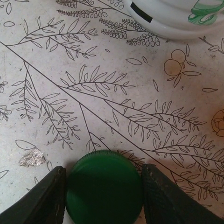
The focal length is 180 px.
(1) Estimate how far the floral-printed tablecloth at (20,93) lies from the point at (83,123) in the physical scene. Use centimeters. No need to be exact.
Solution: 4
(2) So how far is the point at (71,137) from the point at (110,18) in centimeters? No need to be exact.
Solution: 7
(3) The point at (110,18) is how far from the camera in centimeters? No need to be exact.
Solution: 10
(4) Report the point-to-point distance between the point at (110,78) and the point at (88,129). Use centimeters. No need to be exact.
Solution: 3
(5) How far is the floral-printed tablecloth at (20,93) from where the picture was taken in centimeters? No need to be exact.
Solution: 10
(6) What's the depth of the point at (110,78) in this frame in centimeters? No need to be exact.
Solution: 10
(7) Find the distance between the point at (88,129) and the camera. Use centimeters. No need to be exact.
Solution: 10
